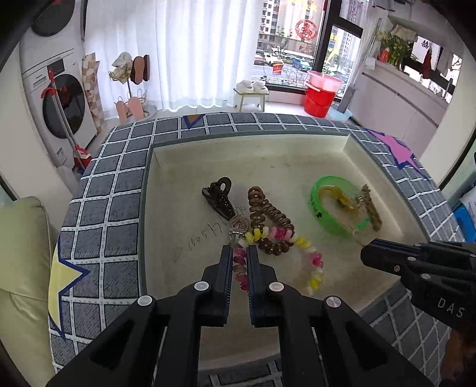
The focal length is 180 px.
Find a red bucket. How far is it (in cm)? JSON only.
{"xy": [318, 102], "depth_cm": 150.2}
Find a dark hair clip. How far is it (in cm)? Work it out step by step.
Position in the image: (217, 196)
Opposite edges: (213, 182), (234, 215)
Size in the image = √((234 − 213)² + (215 − 182)²) = 39 px
Real size ≈ 3.5 cm
Distance = focal length × real size ÷ size in the image = 180 × 3.5 ÷ 39 = 16.2 cm
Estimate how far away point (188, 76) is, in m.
1.293
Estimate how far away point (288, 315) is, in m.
0.061
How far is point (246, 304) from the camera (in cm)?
12.2
